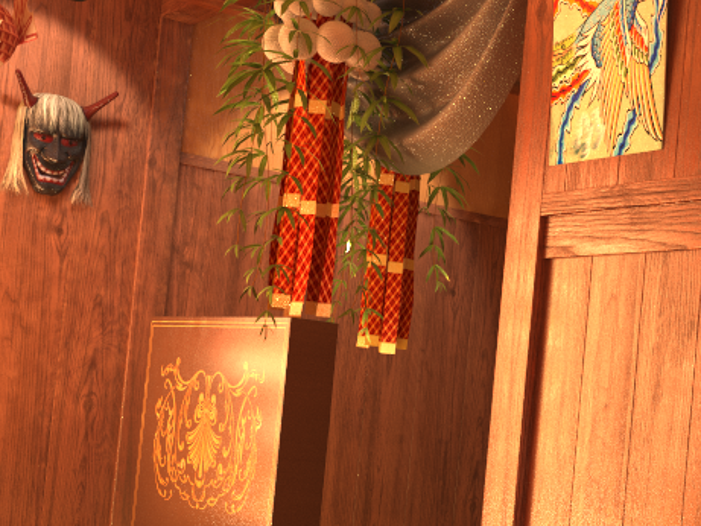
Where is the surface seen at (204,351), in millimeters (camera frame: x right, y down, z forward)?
(-412, 260, 4005)

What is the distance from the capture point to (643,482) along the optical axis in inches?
107

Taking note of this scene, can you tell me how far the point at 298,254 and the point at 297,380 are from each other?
1.22 ft

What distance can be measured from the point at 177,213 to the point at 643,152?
9.11 feet

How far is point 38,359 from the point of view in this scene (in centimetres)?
502

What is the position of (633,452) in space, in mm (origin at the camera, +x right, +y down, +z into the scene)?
(585, 394, 2749)

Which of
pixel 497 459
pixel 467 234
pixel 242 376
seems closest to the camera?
pixel 497 459

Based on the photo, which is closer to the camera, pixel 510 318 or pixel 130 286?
pixel 510 318

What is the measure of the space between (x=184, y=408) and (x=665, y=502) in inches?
70.7

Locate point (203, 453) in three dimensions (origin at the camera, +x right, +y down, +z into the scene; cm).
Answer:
(-41, 55, 393)

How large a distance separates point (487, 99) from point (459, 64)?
6.1 inches

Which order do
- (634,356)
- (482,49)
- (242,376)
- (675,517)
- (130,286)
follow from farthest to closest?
(130,286), (242,376), (482,49), (634,356), (675,517)

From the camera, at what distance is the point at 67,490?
16.5 ft

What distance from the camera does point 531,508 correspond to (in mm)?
3020

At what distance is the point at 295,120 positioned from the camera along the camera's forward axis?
152 inches

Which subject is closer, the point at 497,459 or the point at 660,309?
the point at 660,309

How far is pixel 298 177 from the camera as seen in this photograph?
12.6 ft

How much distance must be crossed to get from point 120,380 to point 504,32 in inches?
92.4

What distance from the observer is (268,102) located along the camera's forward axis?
12.3 feet

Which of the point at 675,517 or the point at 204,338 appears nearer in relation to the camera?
the point at 675,517

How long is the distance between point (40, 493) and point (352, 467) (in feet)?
4.11

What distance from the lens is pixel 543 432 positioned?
302 centimetres

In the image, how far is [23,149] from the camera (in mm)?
5001
